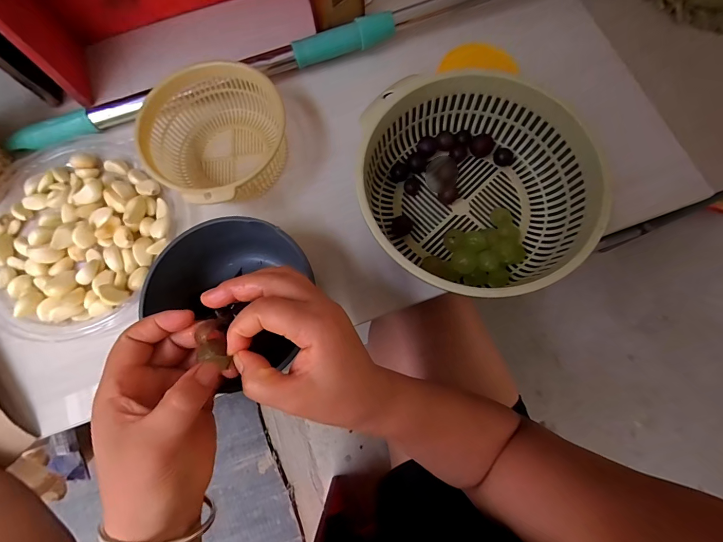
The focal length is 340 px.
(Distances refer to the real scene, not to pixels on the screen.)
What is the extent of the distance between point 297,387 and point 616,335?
100.9 cm

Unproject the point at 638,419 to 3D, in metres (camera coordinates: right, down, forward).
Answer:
(0.691, 0.371, 0.853)

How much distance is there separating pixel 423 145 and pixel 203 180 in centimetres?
26.1

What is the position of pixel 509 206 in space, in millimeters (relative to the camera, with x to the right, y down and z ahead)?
(166, -73, 384)

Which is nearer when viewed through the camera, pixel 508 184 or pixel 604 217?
pixel 604 217

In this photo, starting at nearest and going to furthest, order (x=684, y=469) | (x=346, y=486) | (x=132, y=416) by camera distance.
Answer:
(x=132, y=416) < (x=346, y=486) < (x=684, y=469)

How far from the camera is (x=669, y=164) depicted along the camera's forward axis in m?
0.430

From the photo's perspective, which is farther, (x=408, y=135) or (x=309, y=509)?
(x=309, y=509)

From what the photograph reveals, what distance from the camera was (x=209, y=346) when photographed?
0.736 ft

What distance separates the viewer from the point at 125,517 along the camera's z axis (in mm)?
195

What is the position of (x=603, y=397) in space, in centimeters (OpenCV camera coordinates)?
(61.5, 32.2, 86.8)

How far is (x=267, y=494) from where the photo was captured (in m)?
0.774

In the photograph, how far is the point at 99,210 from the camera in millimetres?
385

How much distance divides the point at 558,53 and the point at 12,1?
702mm

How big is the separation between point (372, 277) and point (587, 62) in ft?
1.491

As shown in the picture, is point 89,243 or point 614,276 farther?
point 614,276

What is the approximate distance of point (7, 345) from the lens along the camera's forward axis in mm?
355

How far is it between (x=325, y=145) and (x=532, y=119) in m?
0.228

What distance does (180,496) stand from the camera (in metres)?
0.207

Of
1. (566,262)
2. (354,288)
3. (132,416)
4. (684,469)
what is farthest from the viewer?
(684,469)

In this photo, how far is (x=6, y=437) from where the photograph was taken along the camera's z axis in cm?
32.6

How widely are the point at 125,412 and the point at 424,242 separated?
29.6 centimetres

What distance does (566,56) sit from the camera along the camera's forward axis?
0.517 metres
